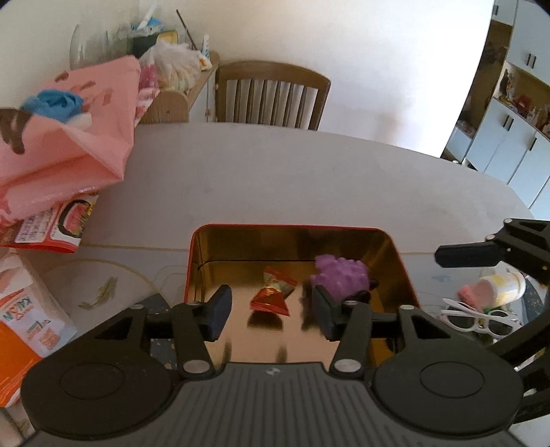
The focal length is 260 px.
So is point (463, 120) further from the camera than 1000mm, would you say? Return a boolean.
True

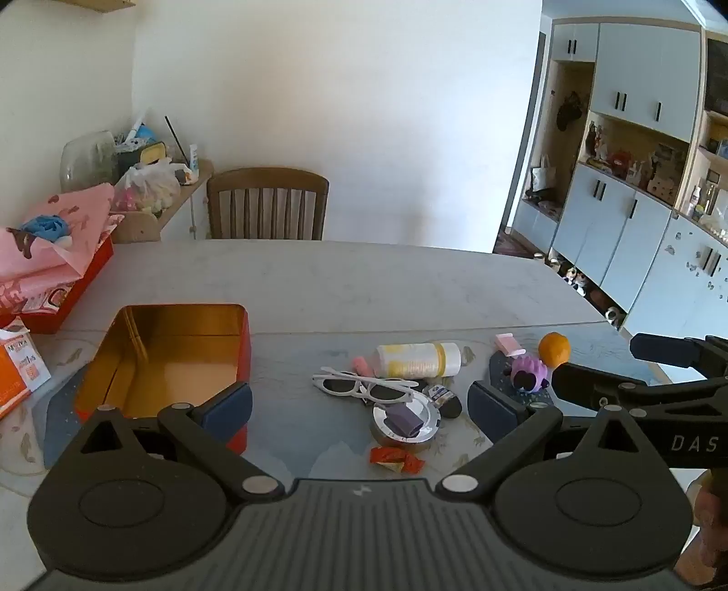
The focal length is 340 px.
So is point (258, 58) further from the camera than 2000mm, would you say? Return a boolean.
False

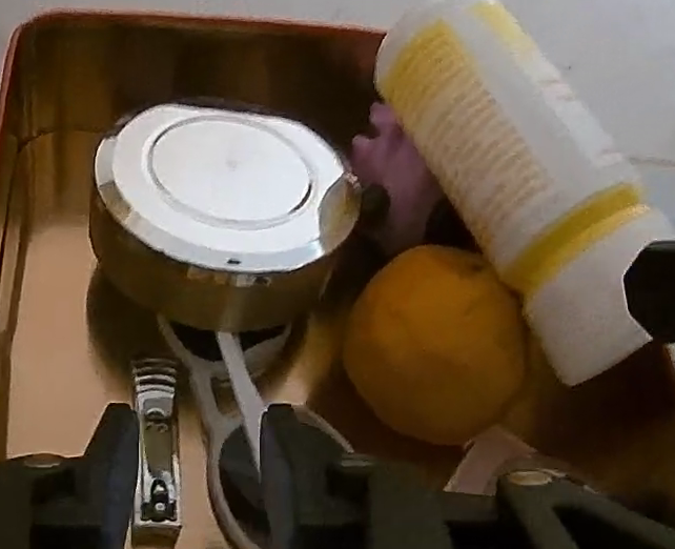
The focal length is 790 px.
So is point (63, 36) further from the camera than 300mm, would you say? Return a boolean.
False

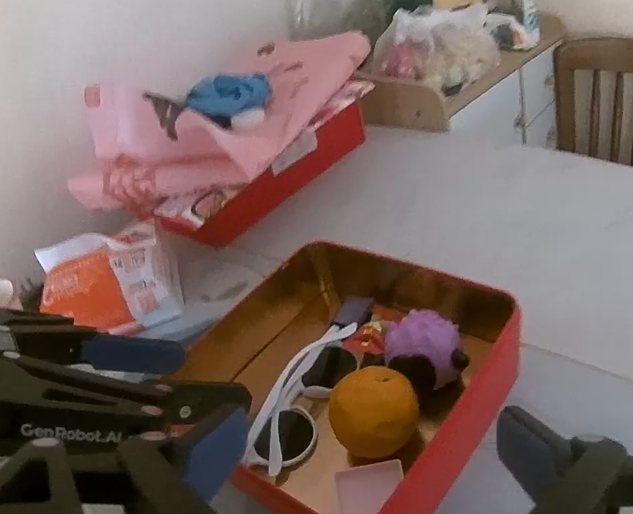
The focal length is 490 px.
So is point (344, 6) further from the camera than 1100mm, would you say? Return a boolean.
False

